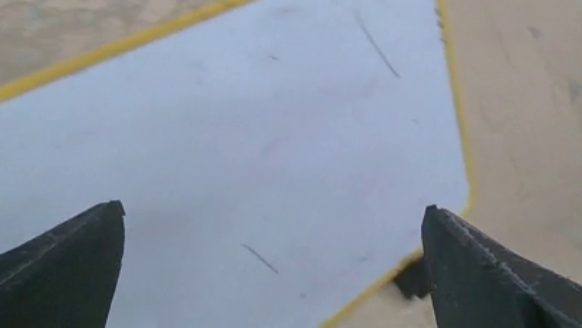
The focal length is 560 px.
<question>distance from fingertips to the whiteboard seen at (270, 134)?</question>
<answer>About 15.5 cm</answer>
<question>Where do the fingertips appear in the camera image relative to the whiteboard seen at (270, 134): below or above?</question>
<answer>Below</answer>
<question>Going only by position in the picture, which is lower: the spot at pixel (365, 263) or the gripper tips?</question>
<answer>The spot at pixel (365, 263)</answer>
